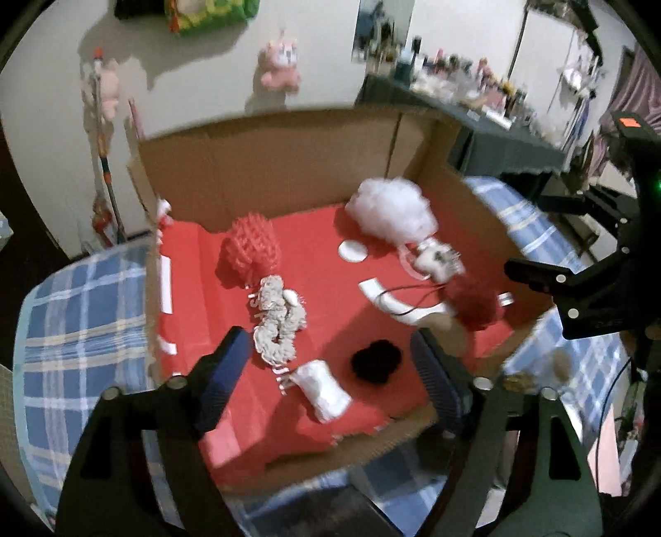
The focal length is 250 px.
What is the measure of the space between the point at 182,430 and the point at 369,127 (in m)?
0.298

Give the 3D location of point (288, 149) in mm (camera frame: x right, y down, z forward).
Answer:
(-41, -117, 241)

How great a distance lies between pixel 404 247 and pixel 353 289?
88 mm

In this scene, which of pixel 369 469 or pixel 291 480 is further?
pixel 369 469

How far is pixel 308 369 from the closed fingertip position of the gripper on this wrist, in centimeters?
6.7

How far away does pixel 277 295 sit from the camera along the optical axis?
0.208m

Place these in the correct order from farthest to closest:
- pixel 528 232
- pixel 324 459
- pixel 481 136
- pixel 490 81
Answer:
pixel 490 81, pixel 481 136, pixel 528 232, pixel 324 459

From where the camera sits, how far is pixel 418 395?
0.190 metres

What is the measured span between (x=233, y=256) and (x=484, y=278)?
0.929ft

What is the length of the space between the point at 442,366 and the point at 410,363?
144 millimetres

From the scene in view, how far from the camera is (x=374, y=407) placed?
0.593 ft

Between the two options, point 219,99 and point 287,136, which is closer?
point 287,136

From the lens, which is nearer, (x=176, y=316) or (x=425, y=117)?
(x=176, y=316)

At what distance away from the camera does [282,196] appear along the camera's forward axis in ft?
0.937

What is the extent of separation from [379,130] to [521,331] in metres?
0.281

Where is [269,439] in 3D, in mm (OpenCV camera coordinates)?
(-45, 135, 158)

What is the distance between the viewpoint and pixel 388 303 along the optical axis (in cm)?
24.8

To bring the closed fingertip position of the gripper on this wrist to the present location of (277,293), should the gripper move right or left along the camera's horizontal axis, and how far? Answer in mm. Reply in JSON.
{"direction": "left", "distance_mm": 42}

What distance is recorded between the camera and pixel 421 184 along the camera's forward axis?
352 mm

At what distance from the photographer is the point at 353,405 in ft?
0.594

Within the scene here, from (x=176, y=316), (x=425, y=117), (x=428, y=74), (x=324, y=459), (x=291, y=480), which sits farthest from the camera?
(x=428, y=74)

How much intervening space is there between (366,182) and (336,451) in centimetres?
26.9

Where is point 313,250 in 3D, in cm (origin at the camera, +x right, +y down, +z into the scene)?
(-1.6, -1.5, 28.1)

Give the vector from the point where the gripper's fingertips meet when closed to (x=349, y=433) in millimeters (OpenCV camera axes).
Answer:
(17, 95, 33)

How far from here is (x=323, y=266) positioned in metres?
0.269

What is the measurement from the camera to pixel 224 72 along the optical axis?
74.3 centimetres

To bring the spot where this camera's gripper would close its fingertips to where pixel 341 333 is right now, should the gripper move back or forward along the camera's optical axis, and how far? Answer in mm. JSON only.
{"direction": "forward", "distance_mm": 94}
